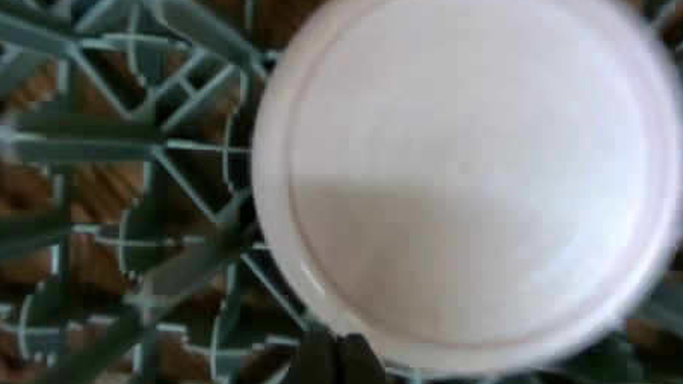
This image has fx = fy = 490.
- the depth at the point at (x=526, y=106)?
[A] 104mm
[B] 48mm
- [A]
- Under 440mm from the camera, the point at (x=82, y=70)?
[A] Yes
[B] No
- [A]
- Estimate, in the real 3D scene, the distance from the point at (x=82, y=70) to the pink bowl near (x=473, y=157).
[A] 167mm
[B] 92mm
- [A]
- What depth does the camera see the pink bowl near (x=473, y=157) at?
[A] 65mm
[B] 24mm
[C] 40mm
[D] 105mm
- [D]
